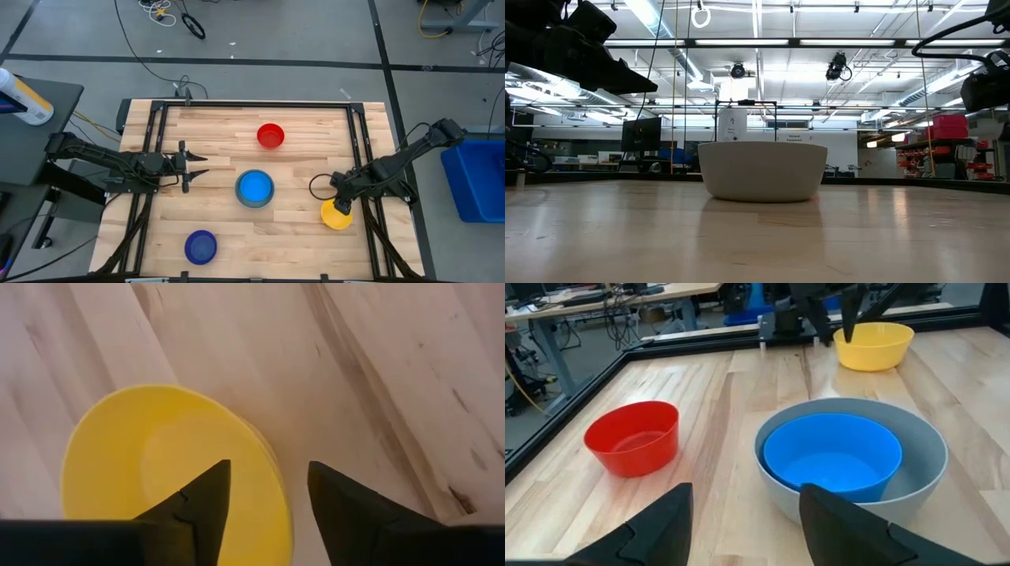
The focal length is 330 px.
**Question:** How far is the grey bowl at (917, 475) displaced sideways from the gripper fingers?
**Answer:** Probably 6.5 in right.

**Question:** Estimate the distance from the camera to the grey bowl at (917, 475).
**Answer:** 11.3 in.

